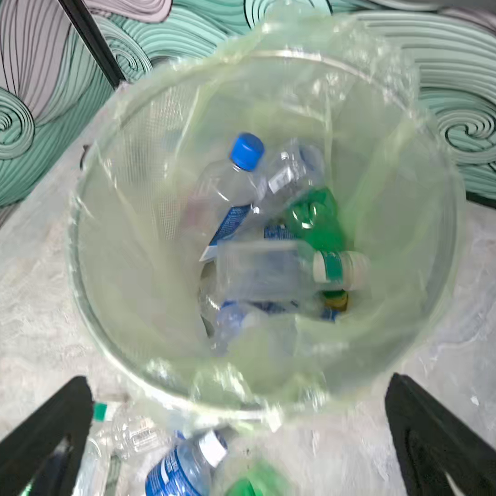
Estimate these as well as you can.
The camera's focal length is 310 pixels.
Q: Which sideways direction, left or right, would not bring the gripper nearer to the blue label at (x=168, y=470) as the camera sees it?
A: right
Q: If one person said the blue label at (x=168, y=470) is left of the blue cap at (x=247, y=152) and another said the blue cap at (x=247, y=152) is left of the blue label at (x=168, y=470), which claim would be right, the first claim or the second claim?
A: the first claim
